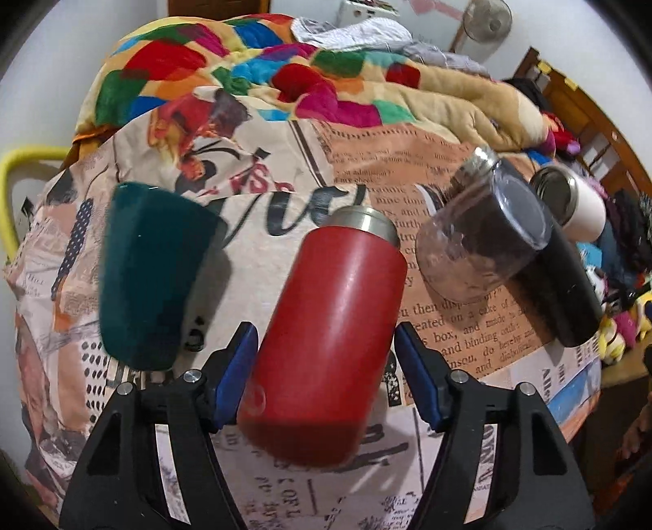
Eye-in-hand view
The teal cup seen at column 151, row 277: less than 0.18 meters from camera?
Yes.
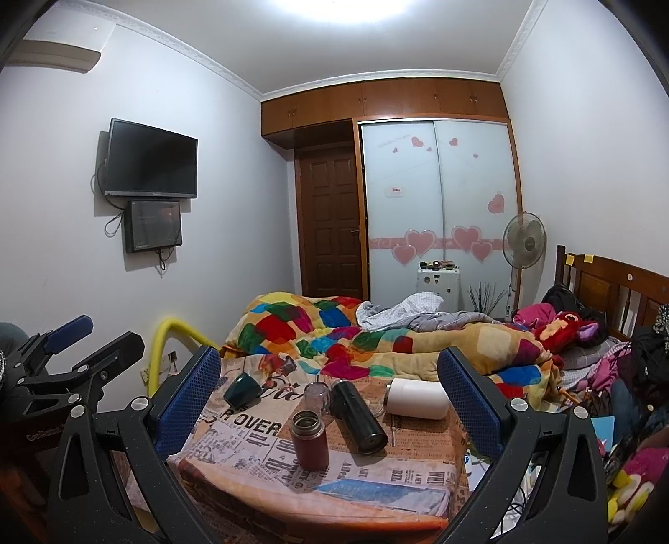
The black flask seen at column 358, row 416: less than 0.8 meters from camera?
Yes.
